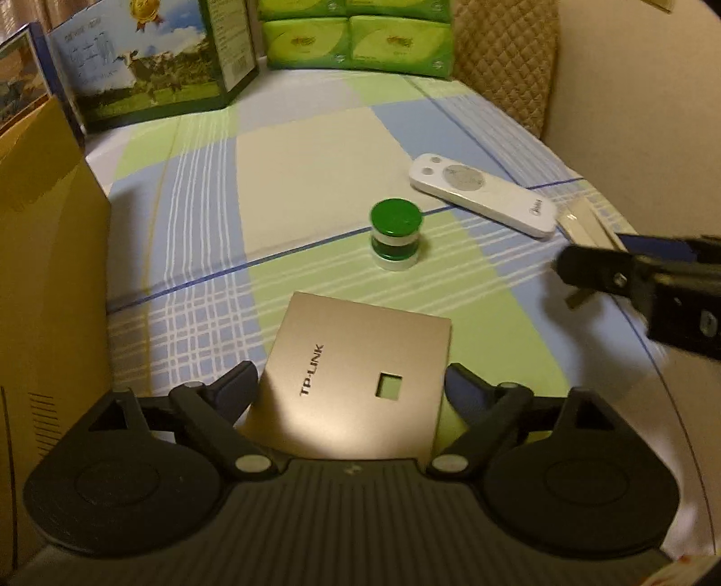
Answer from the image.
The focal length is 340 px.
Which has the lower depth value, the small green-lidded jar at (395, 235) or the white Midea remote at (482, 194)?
The small green-lidded jar.

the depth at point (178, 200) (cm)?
24.9 centimeters.

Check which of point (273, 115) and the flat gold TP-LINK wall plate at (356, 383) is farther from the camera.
Point (273, 115).

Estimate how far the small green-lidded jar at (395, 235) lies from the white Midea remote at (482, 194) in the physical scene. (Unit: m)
0.085 meters.

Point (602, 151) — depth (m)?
0.585 meters.

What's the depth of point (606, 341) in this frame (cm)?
16.4 centimeters.

